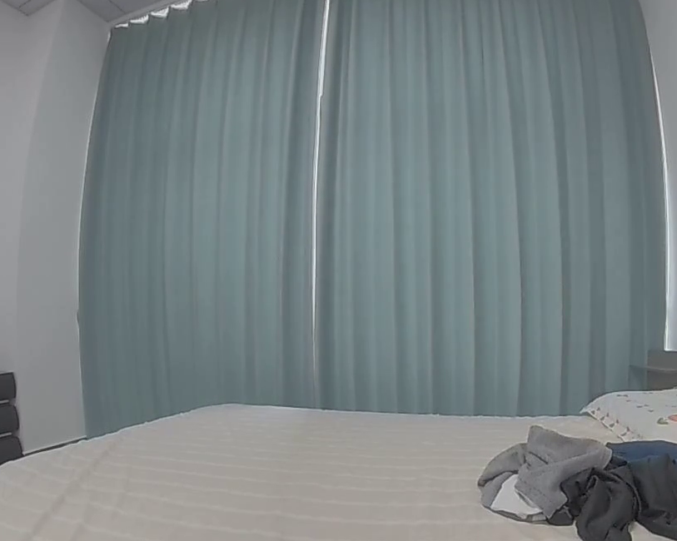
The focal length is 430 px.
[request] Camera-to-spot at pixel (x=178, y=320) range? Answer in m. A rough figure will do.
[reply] ~2.4 meters
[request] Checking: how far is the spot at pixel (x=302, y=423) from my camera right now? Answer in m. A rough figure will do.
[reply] ~1.5 meters
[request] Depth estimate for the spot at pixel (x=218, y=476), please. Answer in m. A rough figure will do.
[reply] ~0.9 meters
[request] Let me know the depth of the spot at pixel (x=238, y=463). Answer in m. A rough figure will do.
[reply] ~1.0 meters
